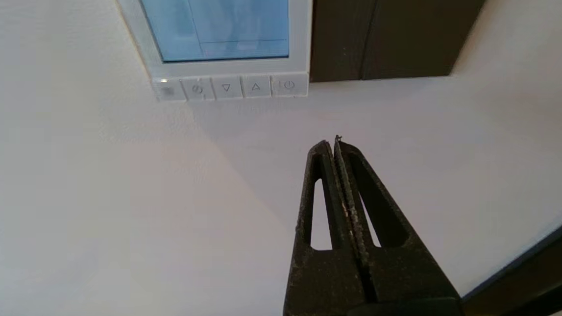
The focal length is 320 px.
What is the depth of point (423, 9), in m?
0.145
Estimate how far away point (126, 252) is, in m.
0.351
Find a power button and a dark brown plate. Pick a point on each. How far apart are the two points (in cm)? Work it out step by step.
Power button: pixel (289, 86), depth ≈ 16.6 cm
Dark brown plate: pixel (394, 31), depth ≈ 15.2 cm
Offset in the image plane ≈ 5.6 cm
Depth offset = 16.6 - 15.2 = 1.4 cm
Straight-line distance = √(offset in the image plane² + depth offset²) = √(5.6² + 1.4²) = 5.8 cm
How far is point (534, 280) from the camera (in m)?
0.525
